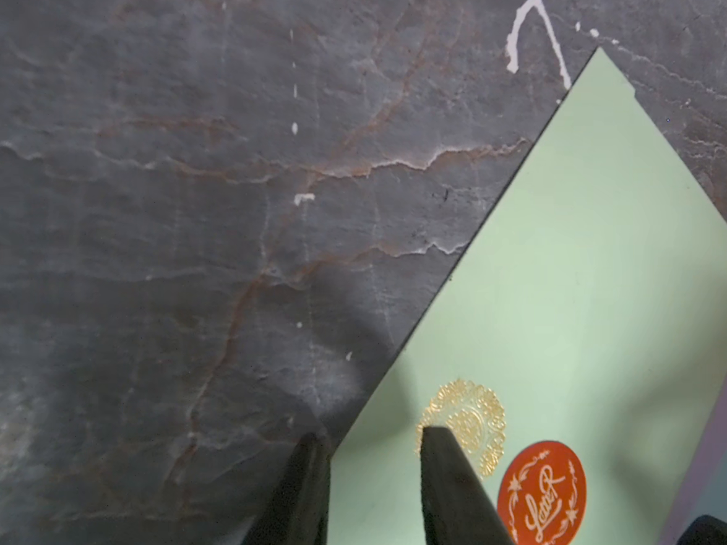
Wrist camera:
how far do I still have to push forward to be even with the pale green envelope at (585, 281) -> 0.046 metres
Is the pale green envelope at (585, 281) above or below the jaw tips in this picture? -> above
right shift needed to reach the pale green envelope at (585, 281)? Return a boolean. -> true
